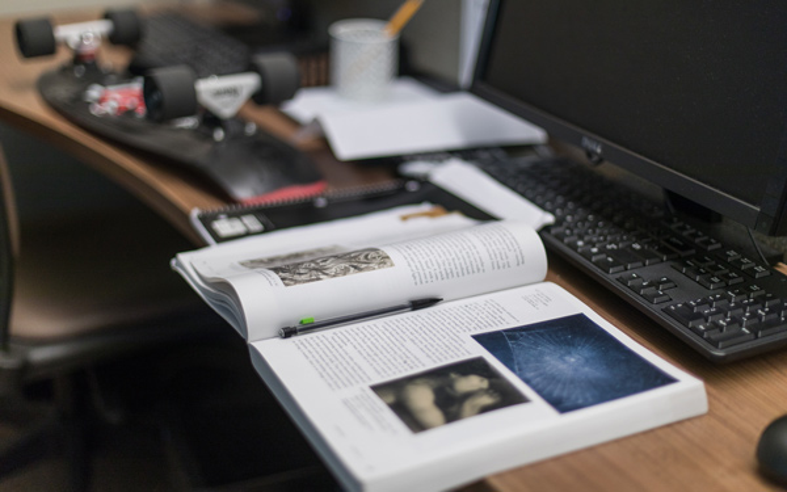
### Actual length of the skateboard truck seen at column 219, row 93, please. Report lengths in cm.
Roughly 20 centimeters

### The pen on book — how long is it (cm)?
Roughly 16 centimeters

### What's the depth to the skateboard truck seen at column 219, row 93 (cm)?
Roughly 159 centimeters

